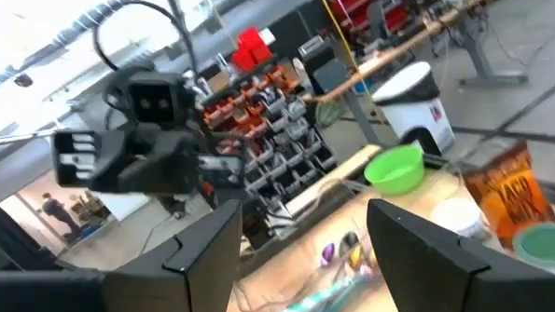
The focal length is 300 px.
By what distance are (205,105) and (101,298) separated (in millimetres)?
2269

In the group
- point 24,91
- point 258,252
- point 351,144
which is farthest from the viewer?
point 24,91

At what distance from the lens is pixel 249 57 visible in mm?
2221

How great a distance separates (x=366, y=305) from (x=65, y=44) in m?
4.56

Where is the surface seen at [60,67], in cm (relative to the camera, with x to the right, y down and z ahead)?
(-286.9, -116.9, 393.1)

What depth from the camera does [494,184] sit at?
337mm

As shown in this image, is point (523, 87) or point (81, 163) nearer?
point (81, 163)

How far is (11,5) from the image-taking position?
2935mm

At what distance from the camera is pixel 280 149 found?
7.777 ft

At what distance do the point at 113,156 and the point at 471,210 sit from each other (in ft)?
1.13

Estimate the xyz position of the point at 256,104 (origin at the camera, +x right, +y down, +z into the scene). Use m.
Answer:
(-0.162, -0.384, 2.274)

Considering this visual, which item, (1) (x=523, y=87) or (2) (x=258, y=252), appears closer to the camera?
(2) (x=258, y=252)

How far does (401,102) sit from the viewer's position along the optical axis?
6.661 feet

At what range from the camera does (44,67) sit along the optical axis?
149.42 inches

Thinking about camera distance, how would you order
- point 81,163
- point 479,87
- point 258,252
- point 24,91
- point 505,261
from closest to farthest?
point 505,261 < point 81,163 < point 258,252 < point 479,87 < point 24,91

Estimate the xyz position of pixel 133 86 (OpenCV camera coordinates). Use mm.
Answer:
(-138, -67, 287)

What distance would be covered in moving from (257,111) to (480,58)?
2014 mm

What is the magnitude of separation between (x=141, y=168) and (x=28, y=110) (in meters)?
5.19

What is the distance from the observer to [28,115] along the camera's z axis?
417.4 centimetres

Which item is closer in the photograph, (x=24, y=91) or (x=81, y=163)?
(x=81, y=163)

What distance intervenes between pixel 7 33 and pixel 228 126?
287.7 cm

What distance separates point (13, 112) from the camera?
13.139 feet

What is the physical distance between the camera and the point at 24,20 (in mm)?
3158
